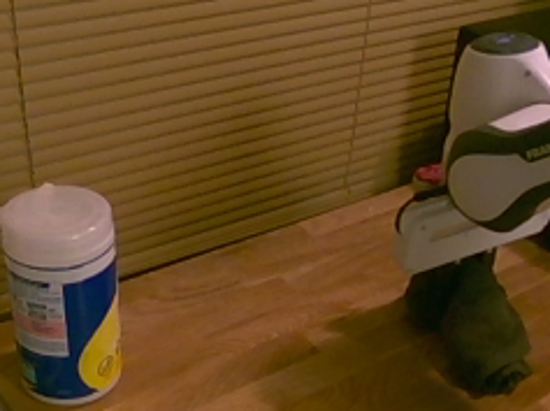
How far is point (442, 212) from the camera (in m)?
0.985
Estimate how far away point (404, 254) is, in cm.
100.3
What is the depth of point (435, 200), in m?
0.989
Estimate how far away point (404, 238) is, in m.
0.997
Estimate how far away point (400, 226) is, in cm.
98.9
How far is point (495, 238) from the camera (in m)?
1.049
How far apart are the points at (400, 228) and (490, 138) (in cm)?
20.1
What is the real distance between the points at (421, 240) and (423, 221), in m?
0.024
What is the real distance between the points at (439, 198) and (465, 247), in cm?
7.6
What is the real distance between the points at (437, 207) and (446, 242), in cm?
4.8
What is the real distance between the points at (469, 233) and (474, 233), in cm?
0.7
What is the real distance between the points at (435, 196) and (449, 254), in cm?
8.0
